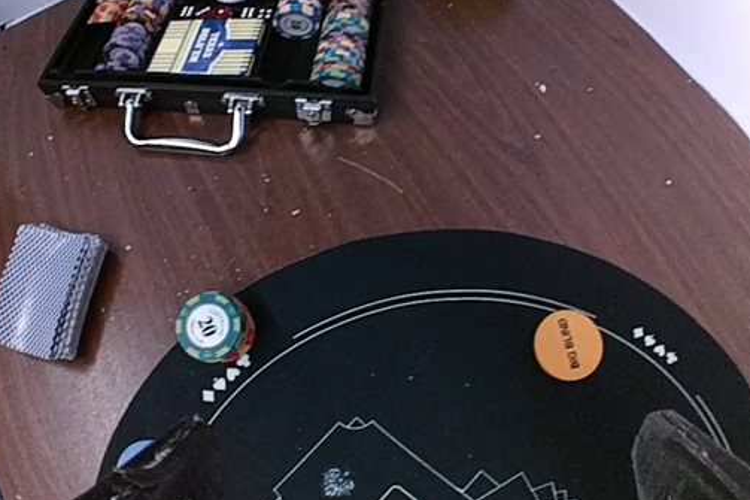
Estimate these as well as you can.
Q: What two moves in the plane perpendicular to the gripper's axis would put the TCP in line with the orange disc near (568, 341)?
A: right: 9.6 cm, down: 13.5 cm
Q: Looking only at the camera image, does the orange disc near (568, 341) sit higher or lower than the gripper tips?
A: higher
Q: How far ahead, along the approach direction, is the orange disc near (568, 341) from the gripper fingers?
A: 18.4 cm
